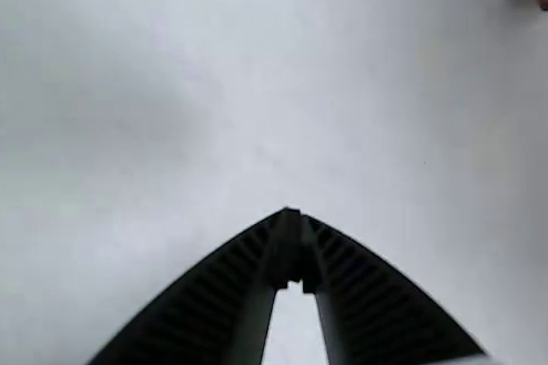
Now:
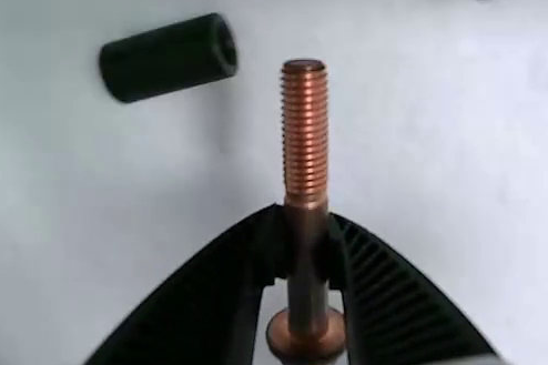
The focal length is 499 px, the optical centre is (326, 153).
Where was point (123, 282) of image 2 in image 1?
[301, 191]
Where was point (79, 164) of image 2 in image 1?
[258, 39]
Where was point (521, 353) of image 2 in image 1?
out of view
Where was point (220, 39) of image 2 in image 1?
out of view
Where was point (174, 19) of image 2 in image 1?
out of view
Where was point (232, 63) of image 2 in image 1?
out of view
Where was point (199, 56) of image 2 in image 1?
out of view
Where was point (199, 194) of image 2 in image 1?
[385, 53]
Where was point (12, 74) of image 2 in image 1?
out of view
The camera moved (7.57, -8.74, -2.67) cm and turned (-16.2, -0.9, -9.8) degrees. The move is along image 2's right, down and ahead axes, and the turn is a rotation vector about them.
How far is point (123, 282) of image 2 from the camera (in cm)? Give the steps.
Match in image 1: (301, 191)
Lens distortion: small
Without the rotation = (301, 191) rotated by (16.2, 0.9, 9.8) degrees = (315, 45)
Shift in y = 45 - 282 = -237 px
Pixels from centre = 45 - 153 = -108 px
Depth = (focal length * move down - pixels from centre * move ahead) / shift = (499 * (-8.74) - (-108) * (-2.67)) / (-237) = (-4361.26 - 288.36) / (-237) = -4649.62 / (-237) = 19.6 cm
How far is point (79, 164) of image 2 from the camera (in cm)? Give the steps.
Match in image 1: (258, 39)
Lens distortion: small
Without the rotation = (258, 39) rotated by (16.2, 0.9, 9.8) degrees = (294, -134)
Shift in y = -134 - 164 = -298 px
Pixels from centre = -134 - 153 = -287 px
Depth = (focal length * move down - pixels from centre * move ahead) / shift = (499 * (-8.74) - (-287) * (-2.67)) / (-298) = (-4361.26 - 766.29) / (-298) = -5127.55 / (-298) = 17.2 cm
